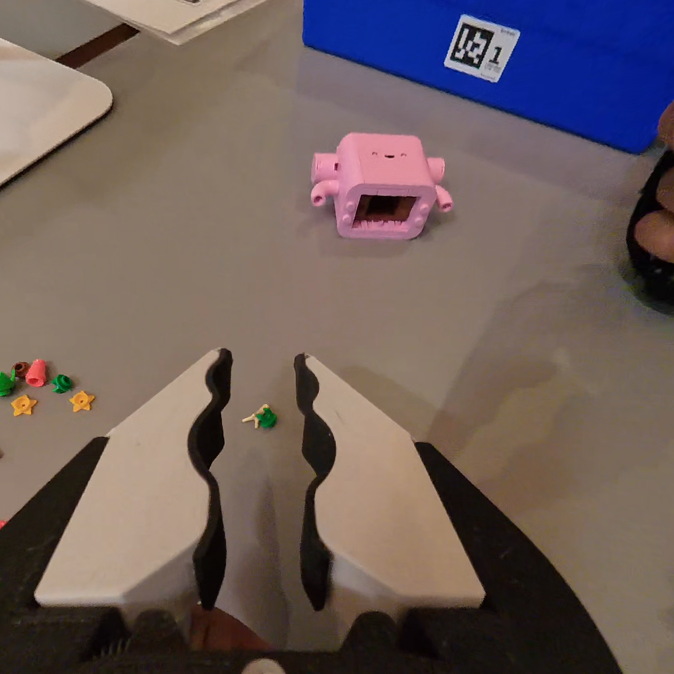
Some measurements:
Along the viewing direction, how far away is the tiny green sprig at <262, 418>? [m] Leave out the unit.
0.177

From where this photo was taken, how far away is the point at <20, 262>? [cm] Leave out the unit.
20.5

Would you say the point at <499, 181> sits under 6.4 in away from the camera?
No.

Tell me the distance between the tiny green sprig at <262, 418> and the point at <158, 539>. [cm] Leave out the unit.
11.3

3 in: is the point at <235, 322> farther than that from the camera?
Yes.

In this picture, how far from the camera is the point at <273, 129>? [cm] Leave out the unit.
30.9

